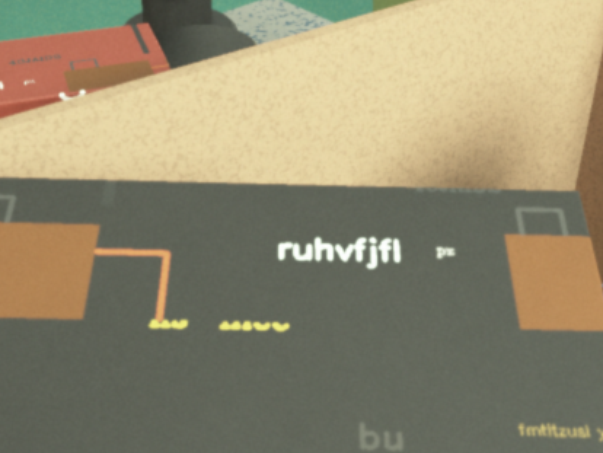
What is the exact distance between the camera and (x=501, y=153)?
51.7 centimetres

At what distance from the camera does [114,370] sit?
0.738 ft

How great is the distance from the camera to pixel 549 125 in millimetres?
531

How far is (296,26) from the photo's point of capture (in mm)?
939

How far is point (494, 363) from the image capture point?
23.0cm

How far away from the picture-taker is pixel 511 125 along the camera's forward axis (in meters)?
0.510

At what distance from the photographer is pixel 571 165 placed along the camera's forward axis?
563mm

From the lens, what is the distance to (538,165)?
0.543 m
